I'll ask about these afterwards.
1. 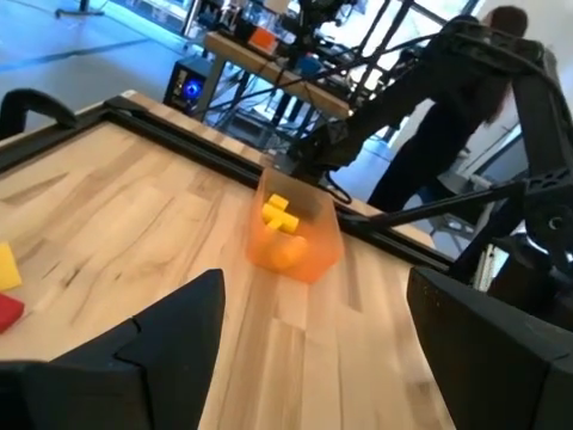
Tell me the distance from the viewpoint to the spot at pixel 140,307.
~386 mm
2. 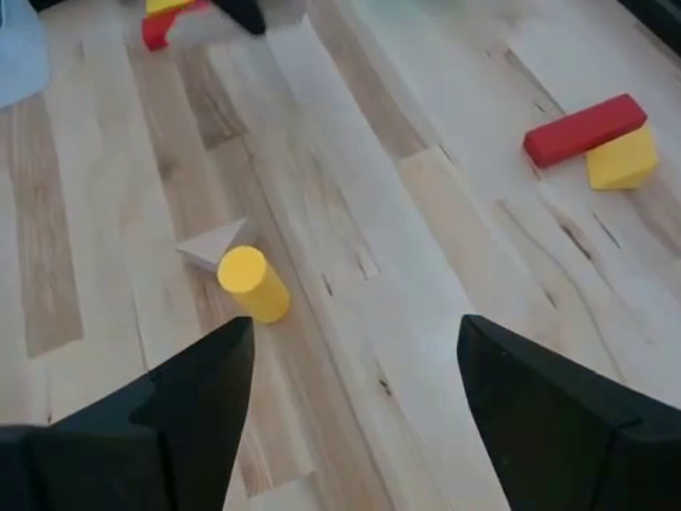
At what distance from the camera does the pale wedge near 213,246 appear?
~314 mm
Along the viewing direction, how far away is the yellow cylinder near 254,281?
~264 mm
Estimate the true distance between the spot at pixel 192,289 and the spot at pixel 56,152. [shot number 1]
~541 mm
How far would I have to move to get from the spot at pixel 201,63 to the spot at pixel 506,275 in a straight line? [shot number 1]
~2701 mm
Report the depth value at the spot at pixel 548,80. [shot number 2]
~369 mm
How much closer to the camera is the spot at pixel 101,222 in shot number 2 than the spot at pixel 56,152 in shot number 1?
158 mm
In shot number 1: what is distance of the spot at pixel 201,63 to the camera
~2718 mm
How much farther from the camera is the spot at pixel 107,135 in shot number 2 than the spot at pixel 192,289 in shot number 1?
320 mm
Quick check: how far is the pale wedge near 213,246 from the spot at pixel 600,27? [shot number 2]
~352 mm
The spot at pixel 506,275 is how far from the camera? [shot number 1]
~410 mm
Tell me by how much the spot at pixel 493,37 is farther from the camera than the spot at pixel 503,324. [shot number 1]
~372 mm
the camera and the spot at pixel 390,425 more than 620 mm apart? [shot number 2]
no
